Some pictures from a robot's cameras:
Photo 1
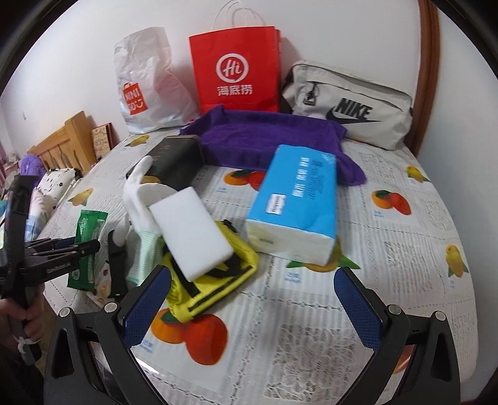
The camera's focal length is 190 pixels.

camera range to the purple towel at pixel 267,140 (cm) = 39.3
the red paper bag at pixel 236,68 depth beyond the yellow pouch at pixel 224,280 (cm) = 21.4
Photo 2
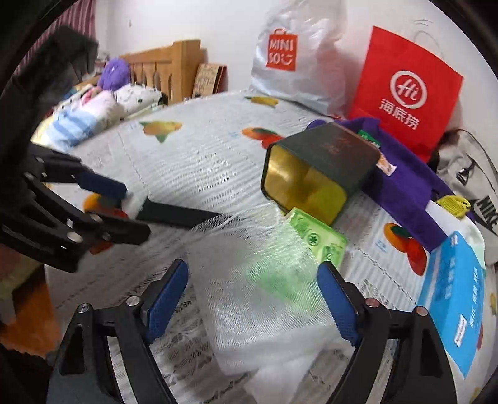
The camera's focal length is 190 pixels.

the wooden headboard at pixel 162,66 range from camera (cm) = 75.1
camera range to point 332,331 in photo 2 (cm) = 10.7
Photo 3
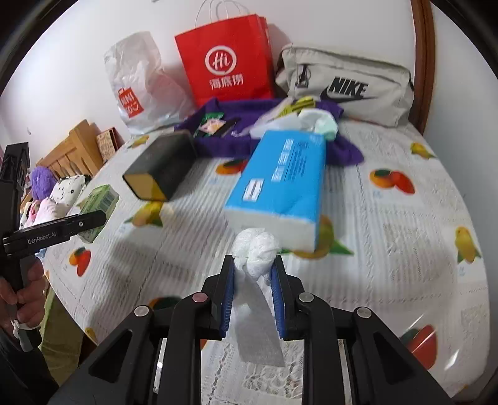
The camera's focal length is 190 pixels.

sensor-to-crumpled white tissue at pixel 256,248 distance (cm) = 11.2
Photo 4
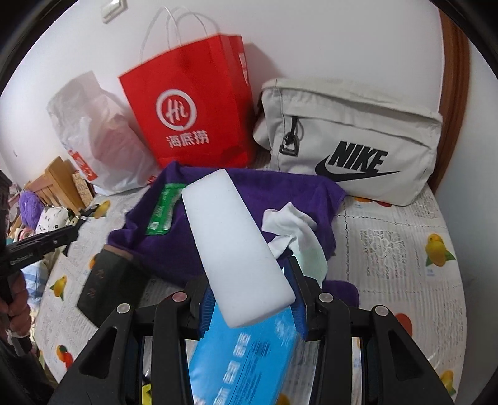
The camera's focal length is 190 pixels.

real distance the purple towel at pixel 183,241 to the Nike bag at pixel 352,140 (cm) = 30.3
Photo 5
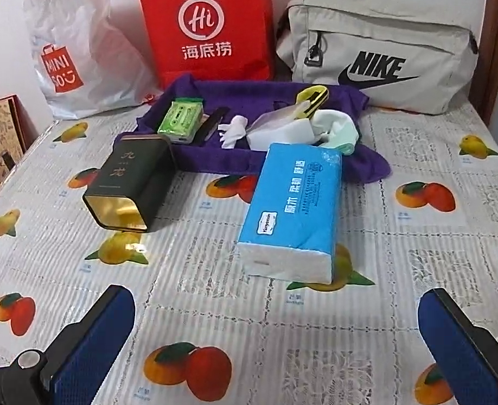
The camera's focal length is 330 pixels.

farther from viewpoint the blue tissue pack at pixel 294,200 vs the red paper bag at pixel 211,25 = red paper bag
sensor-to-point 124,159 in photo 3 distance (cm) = 43.3
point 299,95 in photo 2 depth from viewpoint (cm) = 36.4
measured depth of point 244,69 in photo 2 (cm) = 58.9
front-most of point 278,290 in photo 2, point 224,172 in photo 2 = point 278,290 in photo 2
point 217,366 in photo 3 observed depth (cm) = 13.0
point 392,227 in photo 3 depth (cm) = 19.0
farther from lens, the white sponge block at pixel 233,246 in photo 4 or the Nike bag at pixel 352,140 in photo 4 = Nike bag
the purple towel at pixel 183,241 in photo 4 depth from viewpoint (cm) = 29.0
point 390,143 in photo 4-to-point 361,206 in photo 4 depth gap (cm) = 6.6
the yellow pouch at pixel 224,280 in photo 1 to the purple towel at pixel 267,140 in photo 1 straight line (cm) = 31.5
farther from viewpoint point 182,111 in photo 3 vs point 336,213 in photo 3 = point 182,111 in photo 3
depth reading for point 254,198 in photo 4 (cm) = 32.7
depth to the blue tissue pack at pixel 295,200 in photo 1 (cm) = 18.9
